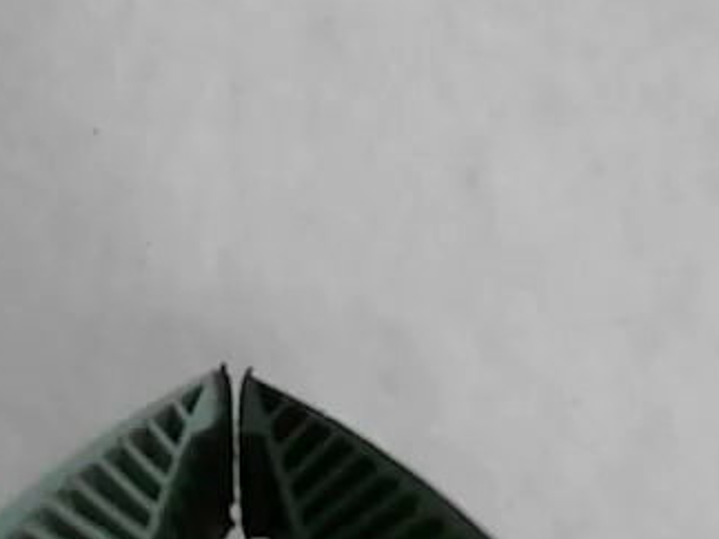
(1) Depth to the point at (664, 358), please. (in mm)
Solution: 163 millimetres.
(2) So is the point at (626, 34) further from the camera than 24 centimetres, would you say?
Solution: No.
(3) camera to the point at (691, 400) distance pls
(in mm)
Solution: 162 millimetres.
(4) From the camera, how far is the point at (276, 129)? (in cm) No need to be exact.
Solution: 17 centimetres.
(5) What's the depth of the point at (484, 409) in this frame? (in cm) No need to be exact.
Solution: 16 centimetres.
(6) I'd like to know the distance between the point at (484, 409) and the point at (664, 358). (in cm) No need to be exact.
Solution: 3 centimetres.
